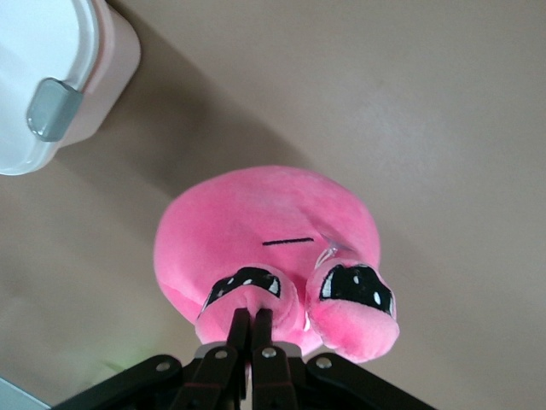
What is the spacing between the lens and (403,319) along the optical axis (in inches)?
22.38

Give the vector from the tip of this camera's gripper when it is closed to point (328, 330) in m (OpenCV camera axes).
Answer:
(0.036, -0.001, -0.008)

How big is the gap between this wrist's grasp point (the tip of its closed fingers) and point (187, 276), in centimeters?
5.8

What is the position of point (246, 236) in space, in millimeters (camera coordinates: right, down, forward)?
(-17, 18, 198)

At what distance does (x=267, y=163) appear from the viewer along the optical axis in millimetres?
500

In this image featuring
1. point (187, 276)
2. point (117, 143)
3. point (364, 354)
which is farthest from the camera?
point (117, 143)

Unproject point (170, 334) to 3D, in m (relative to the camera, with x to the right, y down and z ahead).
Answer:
(-0.197, 0.241, 0.618)

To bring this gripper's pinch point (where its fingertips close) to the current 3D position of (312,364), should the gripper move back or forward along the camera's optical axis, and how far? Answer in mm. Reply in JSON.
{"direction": "back", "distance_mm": 55}

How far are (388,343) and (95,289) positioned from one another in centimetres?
59.1

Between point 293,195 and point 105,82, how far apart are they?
0.304 m

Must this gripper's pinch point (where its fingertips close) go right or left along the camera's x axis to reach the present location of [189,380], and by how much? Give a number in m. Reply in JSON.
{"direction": "left", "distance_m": 0.017}

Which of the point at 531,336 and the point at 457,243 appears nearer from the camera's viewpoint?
the point at 457,243

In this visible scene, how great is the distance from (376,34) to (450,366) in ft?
1.868

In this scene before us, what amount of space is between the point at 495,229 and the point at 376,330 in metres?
0.456

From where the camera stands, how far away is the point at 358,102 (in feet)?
1.516

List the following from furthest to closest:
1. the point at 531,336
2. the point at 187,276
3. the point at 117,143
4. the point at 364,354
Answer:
the point at 531,336
the point at 117,143
the point at 187,276
the point at 364,354

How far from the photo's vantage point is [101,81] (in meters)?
0.359

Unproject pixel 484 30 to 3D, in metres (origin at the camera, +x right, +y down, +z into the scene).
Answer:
(0.270, -0.227, 0.422)

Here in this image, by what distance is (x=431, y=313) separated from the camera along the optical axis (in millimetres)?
561

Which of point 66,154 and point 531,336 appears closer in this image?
point 66,154

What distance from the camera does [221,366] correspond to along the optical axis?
110 millimetres

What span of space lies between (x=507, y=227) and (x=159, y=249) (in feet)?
1.700

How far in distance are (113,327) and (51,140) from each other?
41.4 cm

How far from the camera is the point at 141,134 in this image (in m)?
0.500

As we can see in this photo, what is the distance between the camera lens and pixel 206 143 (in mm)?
497

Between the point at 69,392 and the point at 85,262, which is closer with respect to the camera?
the point at 85,262

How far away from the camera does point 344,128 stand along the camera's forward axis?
1.559 feet
